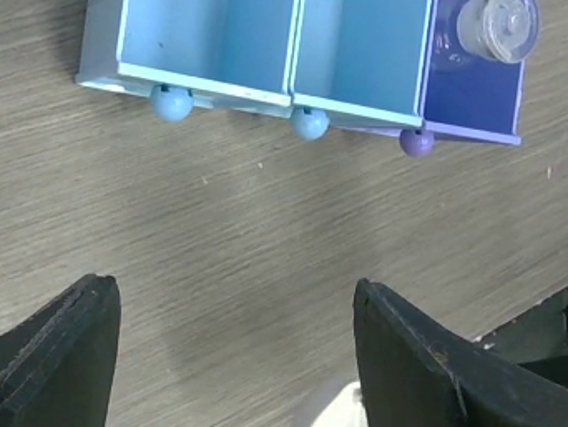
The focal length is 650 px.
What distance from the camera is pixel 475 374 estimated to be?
0.089m

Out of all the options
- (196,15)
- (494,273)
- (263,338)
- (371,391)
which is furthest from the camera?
(494,273)

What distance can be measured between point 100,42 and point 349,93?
0.145m

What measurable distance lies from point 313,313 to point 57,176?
0.172m

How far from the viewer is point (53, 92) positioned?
0.965ft

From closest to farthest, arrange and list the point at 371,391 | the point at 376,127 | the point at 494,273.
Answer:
the point at 371,391, the point at 376,127, the point at 494,273

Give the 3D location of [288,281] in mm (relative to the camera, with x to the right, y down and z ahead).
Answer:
(2, 39, 380)

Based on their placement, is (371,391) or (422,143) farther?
(422,143)

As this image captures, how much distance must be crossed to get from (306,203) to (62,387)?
0.287 metres

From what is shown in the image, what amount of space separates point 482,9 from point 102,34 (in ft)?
0.588

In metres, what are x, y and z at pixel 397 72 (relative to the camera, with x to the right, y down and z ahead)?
(0.056, -0.070, 0.326)

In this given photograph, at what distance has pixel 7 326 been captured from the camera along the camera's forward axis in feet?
0.969

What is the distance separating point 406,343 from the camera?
0.102 m

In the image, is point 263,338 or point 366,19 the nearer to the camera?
point 366,19

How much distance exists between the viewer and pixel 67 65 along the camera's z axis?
296 millimetres

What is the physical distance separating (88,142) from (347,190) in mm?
160

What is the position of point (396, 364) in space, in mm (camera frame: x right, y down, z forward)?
(18, 25, 108)

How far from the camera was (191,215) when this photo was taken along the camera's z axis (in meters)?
0.340

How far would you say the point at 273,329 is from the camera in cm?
37.8

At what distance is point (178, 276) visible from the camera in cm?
34.1

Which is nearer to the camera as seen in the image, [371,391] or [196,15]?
[371,391]

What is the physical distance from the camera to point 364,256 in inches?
16.08
